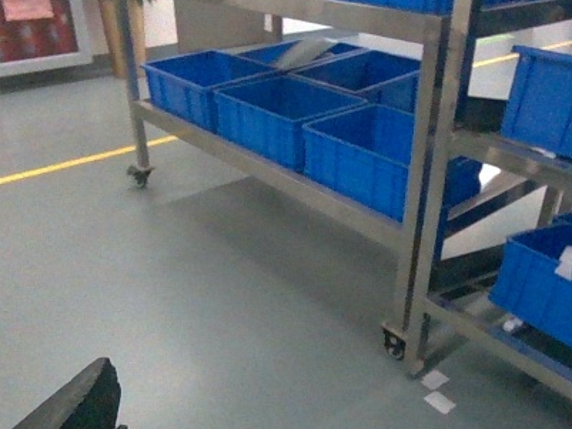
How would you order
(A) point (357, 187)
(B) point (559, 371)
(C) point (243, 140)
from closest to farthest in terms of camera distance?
1. (B) point (559, 371)
2. (A) point (357, 187)
3. (C) point (243, 140)

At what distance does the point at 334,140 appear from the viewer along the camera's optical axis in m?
1.554

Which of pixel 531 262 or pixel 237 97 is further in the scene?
pixel 237 97

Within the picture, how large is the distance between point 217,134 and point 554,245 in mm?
1161

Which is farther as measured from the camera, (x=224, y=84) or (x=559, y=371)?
(x=224, y=84)

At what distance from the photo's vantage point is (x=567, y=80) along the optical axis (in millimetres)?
1021

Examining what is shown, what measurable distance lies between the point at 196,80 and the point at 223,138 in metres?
0.523

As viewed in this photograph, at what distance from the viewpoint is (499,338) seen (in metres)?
1.233

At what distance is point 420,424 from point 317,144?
786mm

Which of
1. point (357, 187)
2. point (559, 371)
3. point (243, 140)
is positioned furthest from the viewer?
point (243, 140)

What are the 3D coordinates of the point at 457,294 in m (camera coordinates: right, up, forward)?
(0.434, -0.203, 1.438)

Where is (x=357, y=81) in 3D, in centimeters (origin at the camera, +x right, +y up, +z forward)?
(29.5, 54.6, 240.9)

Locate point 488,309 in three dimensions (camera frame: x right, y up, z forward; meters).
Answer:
(0.513, -0.243, 1.431)

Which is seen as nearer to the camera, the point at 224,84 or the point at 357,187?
the point at 357,187

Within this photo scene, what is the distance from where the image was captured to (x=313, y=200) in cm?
163.8

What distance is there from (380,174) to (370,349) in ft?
1.648

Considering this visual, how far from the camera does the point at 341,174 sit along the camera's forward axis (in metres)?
1.582

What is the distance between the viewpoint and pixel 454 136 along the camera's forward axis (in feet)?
3.803

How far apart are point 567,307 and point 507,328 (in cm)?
14.2

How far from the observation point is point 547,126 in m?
1.061

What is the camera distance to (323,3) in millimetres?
1390

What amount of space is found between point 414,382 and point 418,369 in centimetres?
3.5

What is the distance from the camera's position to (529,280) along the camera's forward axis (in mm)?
1250
